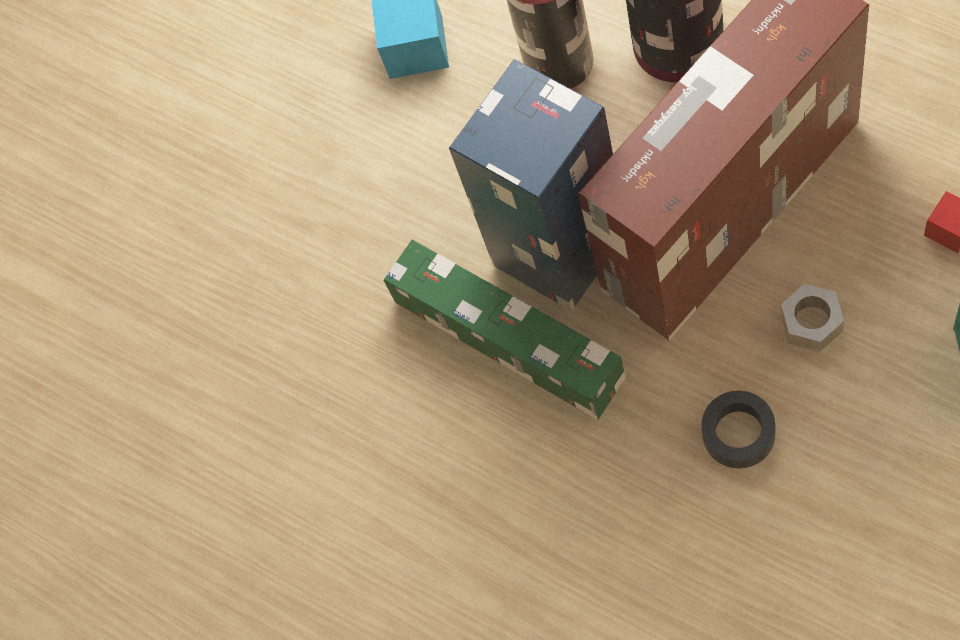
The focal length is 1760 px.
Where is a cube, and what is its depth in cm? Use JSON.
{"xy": [410, 36], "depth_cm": 131.3}
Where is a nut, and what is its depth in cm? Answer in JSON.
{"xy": [812, 300], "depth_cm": 122.5}
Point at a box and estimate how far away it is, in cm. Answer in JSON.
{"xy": [506, 329], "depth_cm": 121.8}
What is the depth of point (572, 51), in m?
1.280
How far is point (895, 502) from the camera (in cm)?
117.7
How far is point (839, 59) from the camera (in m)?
1.153
